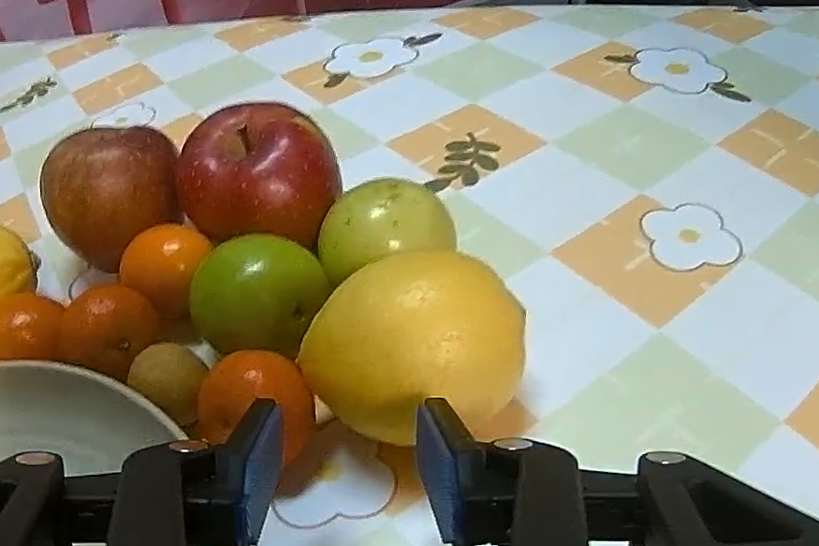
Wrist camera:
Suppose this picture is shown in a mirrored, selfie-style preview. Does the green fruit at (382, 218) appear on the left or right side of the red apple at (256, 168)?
Left
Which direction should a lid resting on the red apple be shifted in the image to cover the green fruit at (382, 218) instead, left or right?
Right
